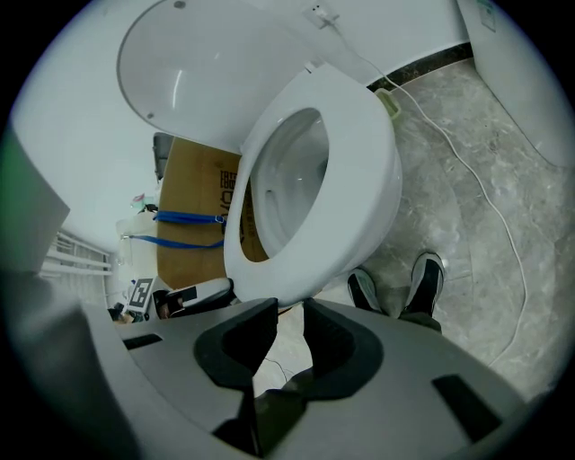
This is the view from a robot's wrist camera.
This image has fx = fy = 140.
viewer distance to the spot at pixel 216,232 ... 40.8 centimeters
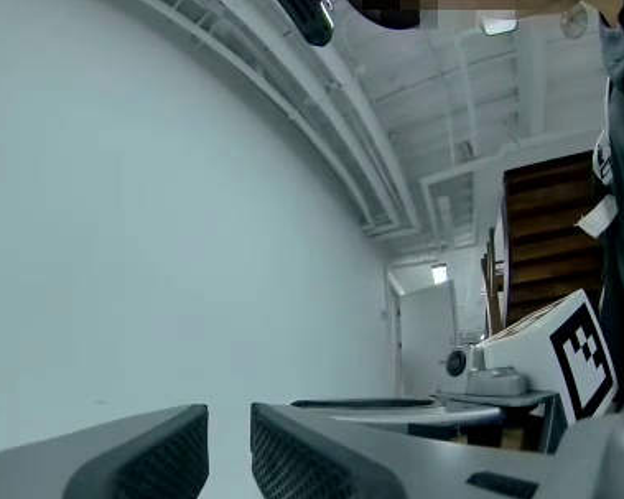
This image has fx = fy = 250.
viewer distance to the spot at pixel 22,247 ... 30.8 centimeters
